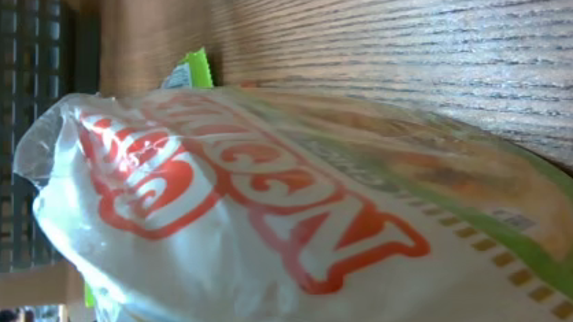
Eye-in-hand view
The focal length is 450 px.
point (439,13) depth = 12.0 cm
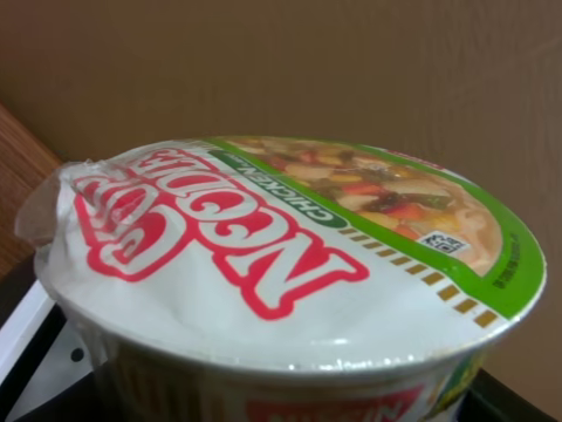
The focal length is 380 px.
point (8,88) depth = 22.5 cm
